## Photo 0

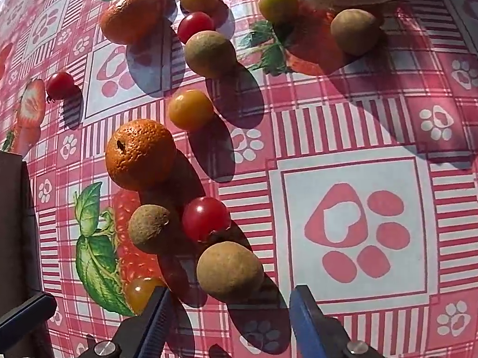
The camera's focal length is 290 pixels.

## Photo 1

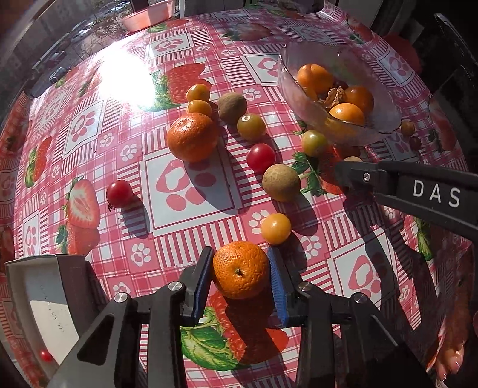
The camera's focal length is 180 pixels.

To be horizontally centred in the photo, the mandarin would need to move left.
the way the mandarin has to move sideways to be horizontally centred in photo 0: right.
